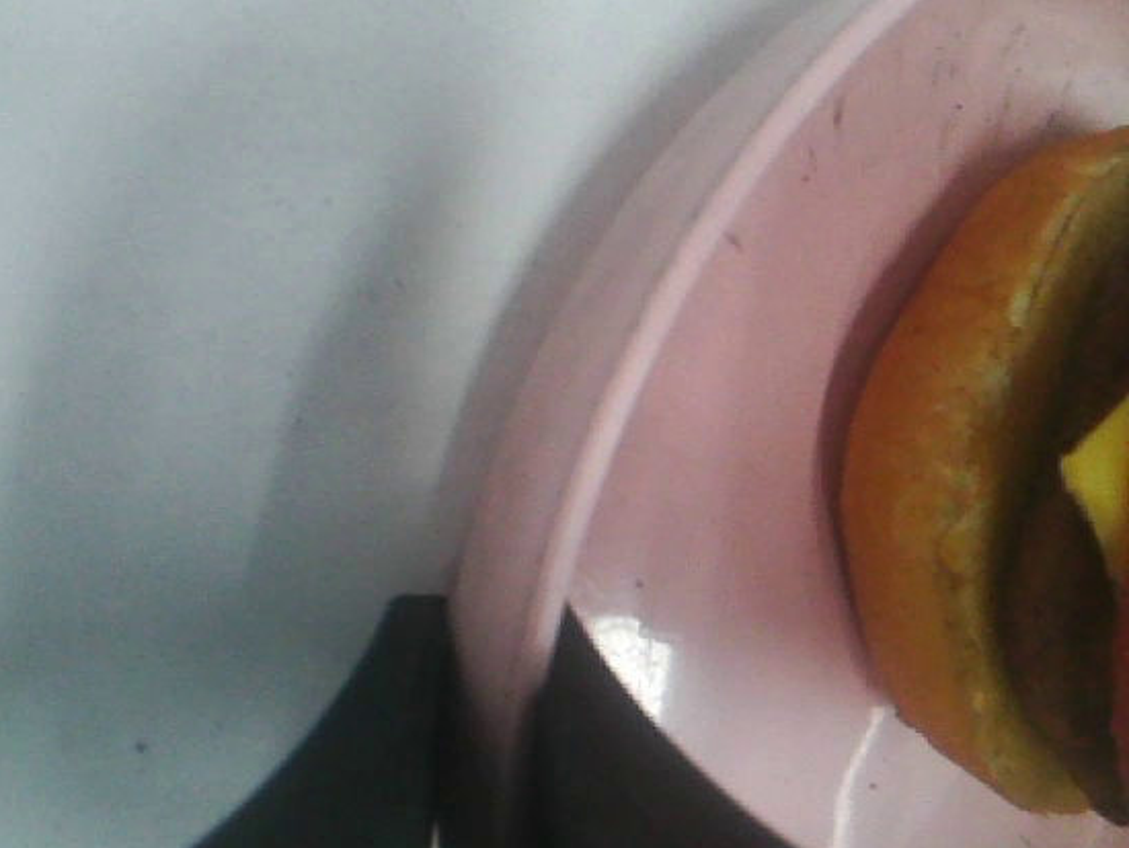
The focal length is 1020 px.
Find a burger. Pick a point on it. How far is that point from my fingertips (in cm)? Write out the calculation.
Where the fingertips would meet: pixel (473, 668), depth ≈ 12.0 cm
Burger: pixel (965, 483), depth ≈ 13.2 cm
Forward = object depth − fingertip depth = 13.2 − 12.0 = 1.2 cm
Right of the fingertips ≈ 6.3 cm
Down from the fingertips ≈ -2.1 cm
Straight-line distance = √(forward² + right² + down²) = √(1.2² + 6.3² + (-2.1)²) = 6.7 cm
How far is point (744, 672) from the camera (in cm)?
14.1
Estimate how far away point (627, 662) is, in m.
0.131
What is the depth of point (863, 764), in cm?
15.5
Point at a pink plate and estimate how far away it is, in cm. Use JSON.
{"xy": [719, 545], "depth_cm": 13.7}
